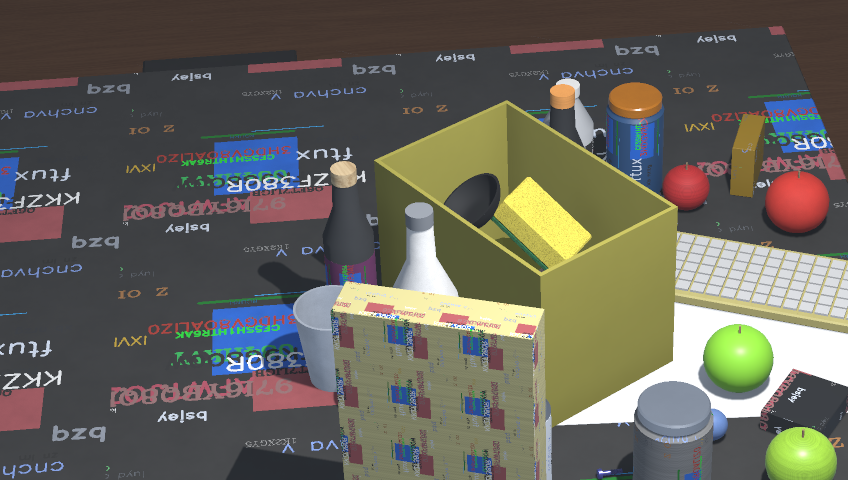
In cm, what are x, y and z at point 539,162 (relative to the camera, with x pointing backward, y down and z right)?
(-260.7, -9.3, 13.9)

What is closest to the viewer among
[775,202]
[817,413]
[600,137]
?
[817,413]

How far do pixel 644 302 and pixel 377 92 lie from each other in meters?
0.74

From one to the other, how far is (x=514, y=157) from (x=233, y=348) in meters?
0.41

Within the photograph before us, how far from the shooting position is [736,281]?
8.675 feet

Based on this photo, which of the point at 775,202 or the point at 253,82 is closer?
the point at 775,202

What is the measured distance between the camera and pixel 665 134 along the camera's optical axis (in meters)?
2.95

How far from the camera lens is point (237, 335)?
2.63 m

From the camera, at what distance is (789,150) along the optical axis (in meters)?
2.91

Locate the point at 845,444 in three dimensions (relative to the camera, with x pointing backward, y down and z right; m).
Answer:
(-2.419, 0.228, 0.469)

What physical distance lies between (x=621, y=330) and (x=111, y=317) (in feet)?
2.10

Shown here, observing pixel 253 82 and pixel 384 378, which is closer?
pixel 384 378

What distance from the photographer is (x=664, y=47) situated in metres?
3.14

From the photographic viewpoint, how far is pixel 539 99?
3.04m

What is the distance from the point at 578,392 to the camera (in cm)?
246.3

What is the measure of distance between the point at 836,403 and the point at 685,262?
0.33 m

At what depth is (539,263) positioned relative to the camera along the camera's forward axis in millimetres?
2514
